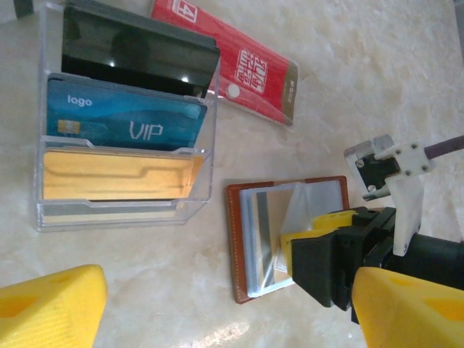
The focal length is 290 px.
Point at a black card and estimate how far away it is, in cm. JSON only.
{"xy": [138, 47], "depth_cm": 16.1}
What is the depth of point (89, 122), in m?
0.162
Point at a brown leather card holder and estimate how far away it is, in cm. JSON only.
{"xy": [235, 246], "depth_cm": 24.6}
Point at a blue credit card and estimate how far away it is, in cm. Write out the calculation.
Position in the image: (123, 123)
Endpoints: (46, 103), (198, 132)
Span in the image = sqrt((198 - 46)^2 + (132 - 103)^2) = 155 px
Actual span: about 9.0 cm
Depth = focal length * actual span / span in the image = 290 * 9.0 / 155 = 16.8 cm
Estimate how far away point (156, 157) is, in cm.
17.8
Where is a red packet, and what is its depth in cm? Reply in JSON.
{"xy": [246, 61], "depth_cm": 27.4}
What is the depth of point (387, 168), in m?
0.182
